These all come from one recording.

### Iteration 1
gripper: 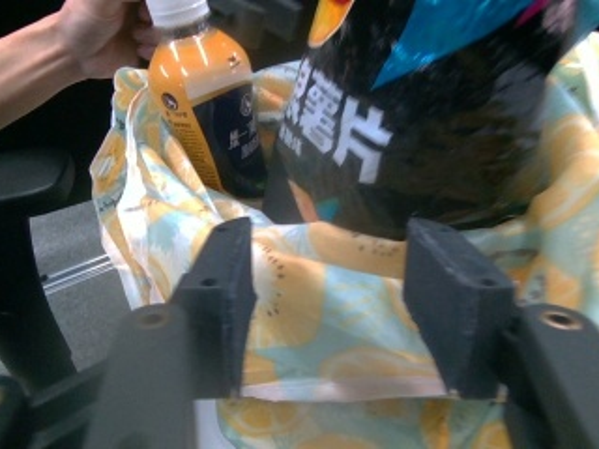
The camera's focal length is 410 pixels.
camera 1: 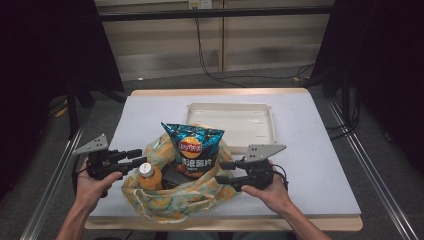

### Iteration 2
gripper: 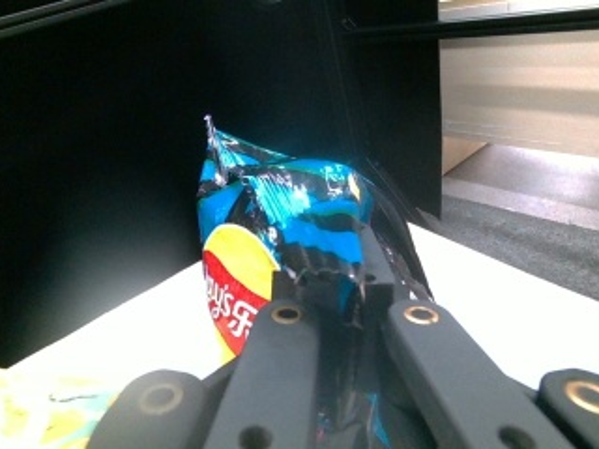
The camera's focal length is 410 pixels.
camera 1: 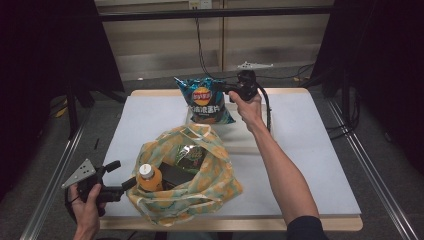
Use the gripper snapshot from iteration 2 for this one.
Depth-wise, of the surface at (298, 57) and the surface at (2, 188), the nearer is the surface at (2, 188).
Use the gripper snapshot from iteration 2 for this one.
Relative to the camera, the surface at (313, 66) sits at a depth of 147.4 centimeters.
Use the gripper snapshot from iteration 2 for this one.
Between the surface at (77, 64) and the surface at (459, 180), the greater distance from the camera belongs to the surface at (459, 180).
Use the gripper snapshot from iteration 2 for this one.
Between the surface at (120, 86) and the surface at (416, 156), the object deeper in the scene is the surface at (416, 156).
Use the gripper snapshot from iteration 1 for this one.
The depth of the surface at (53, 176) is 32.8 centimeters.
